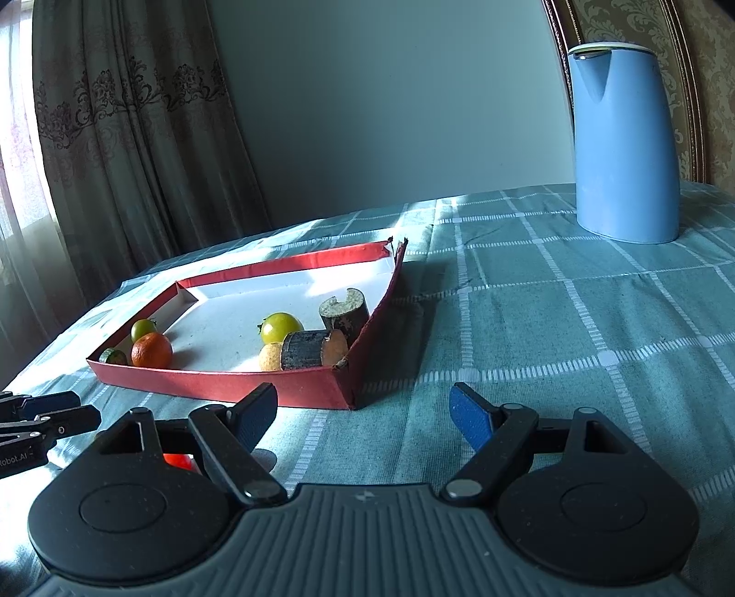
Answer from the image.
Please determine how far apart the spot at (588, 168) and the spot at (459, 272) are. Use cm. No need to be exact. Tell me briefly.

The distance is about 22 cm.

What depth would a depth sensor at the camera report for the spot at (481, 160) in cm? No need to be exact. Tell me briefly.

About 96 cm from the camera.

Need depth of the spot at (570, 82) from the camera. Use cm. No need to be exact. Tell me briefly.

Estimated at 61 cm.

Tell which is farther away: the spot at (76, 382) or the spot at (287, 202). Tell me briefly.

The spot at (287, 202) sits farther back.

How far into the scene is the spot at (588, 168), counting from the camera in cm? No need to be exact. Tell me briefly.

32 cm from the camera.

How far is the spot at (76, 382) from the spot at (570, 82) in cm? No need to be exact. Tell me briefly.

Around 115 cm, point to point.

